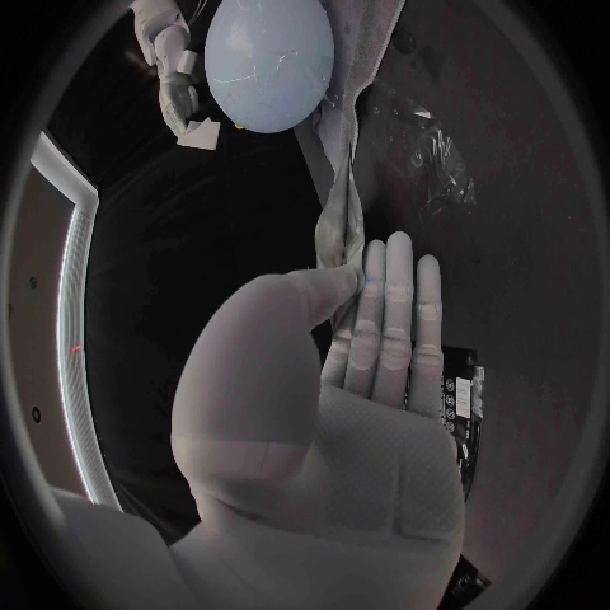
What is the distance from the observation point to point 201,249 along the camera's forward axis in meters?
0.704

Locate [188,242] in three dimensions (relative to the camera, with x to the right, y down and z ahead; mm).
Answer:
(-581, -250, 703)

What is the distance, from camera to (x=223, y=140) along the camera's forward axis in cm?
76.4

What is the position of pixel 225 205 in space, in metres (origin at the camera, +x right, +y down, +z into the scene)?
(-0.400, -0.395, 0.733)

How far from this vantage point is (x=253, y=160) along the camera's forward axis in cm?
76.4

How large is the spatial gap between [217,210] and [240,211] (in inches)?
4.87

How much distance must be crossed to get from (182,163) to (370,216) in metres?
1.153

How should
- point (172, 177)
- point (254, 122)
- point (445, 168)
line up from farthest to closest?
point (172, 177) → point (254, 122) → point (445, 168)

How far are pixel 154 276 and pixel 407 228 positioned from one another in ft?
3.400

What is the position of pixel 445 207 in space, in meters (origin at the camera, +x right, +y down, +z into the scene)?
(0.118, -0.067, 0.109)

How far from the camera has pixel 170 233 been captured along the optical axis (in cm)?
70.1

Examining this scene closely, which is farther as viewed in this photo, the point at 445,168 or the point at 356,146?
the point at 356,146

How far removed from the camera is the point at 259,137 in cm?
77.9

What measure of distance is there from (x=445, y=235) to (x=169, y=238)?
104.5 cm

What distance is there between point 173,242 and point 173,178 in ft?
1.188

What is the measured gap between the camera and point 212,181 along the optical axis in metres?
0.740

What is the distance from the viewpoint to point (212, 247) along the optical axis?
71.0 centimetres

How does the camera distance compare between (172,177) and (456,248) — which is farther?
(172,177)

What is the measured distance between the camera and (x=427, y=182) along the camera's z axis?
11.7 centimetres

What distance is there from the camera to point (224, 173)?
747 millimetres

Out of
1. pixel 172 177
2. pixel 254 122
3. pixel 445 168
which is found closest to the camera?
pixel 445 168

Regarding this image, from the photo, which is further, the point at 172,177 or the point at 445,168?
the point at 172,177

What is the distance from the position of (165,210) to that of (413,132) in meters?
1.112
